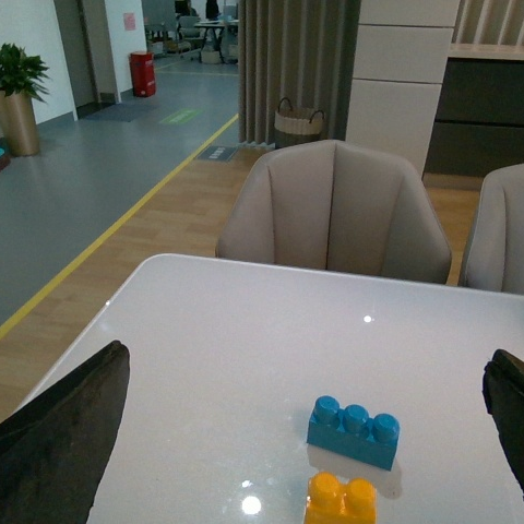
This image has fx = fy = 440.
### Please tell me if, in the camera image, the end effector must shift up or down to be aimed at the yellow block at x=343, y=499.
(A) down
(B) up
(A)

### What forward advance puts the fingertips level with the yellow block at x=343, y=499?
(A) 354 mm
(B) 151 mm
(C) 231 mm
(D) 541 mm
(B)

### lateral delta fingertips to the yellow block at x=343, y=499
(A) 60 mm right
(B) 60 mm left
(A)

